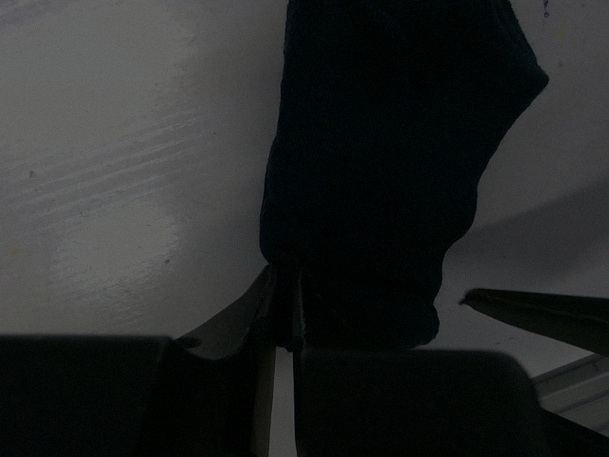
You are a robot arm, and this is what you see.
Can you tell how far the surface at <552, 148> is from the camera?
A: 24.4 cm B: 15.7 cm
B
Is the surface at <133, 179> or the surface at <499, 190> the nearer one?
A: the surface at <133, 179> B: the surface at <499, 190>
A
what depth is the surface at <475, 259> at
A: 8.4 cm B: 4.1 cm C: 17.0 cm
C
